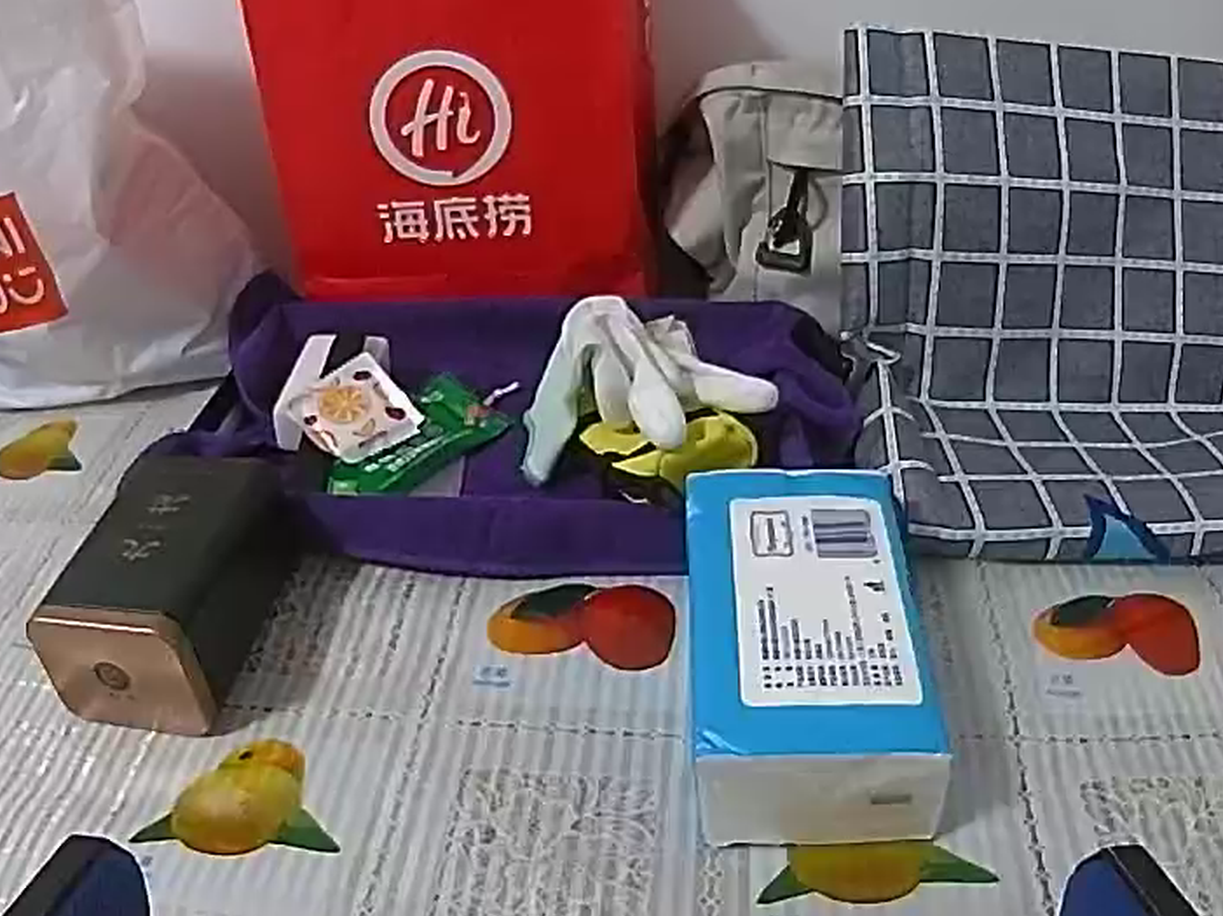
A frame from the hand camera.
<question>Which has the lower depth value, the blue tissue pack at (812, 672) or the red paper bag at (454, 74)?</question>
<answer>The blue tissue pack</answer>
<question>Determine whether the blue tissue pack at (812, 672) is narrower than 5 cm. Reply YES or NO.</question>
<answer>NO</answer>
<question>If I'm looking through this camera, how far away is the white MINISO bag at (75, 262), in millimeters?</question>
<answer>571 mm</answer>
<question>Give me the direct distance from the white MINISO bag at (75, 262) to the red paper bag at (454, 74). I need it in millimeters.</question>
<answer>250 mm</answer>
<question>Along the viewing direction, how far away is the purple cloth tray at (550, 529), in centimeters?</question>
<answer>49.4 cm</answer>
